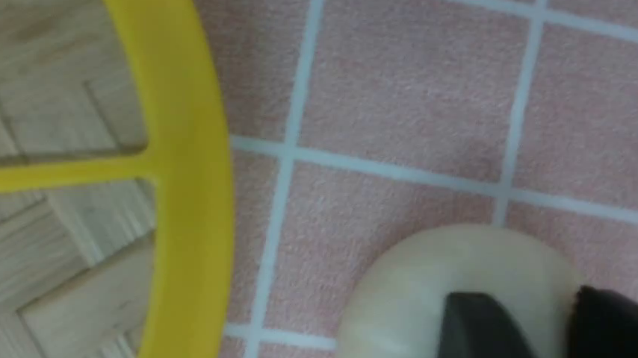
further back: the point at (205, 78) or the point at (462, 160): the point at (462, 160)
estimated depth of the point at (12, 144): 11.1 cm
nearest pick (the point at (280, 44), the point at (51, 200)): the point at (51, 200)
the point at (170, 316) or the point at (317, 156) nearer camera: the point at (170, 316)
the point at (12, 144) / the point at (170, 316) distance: 4.0 cm
